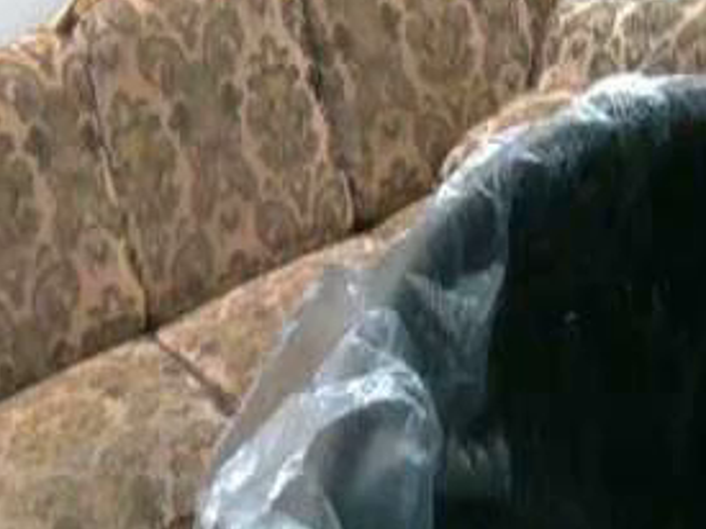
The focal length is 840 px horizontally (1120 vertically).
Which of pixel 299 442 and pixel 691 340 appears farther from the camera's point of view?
pixel 691 340

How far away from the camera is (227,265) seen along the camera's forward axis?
1.889m

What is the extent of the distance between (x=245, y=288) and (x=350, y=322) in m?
1.682

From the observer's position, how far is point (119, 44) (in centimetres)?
182.2

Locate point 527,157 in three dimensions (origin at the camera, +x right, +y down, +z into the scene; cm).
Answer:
(4.4, -2.0, 22.4)

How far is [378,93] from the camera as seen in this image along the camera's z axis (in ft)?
6.840

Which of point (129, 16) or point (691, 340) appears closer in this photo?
point (691, 340)

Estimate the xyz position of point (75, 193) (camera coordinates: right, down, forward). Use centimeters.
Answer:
(-59.7, -11.5, 174.7)

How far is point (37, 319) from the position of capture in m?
1.679

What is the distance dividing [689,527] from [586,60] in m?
2.026

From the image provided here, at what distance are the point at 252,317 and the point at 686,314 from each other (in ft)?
4.844

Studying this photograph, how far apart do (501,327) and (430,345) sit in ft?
0.127

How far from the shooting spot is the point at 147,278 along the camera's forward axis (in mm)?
1811

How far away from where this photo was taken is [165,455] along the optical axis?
1.306m

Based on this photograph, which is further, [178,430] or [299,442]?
[178,430]

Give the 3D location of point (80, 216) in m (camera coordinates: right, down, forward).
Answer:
(-0.587, -0.078, 1.748)

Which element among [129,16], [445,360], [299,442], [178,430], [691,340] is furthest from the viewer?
[129,16]

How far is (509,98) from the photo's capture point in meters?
2.257

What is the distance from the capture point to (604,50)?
2.153 metres

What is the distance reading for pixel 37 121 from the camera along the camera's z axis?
1.719 meters

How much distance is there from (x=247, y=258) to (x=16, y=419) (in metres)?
0.599

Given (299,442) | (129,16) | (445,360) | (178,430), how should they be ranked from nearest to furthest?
(299,442), (445,360), (178,430), (129,16)
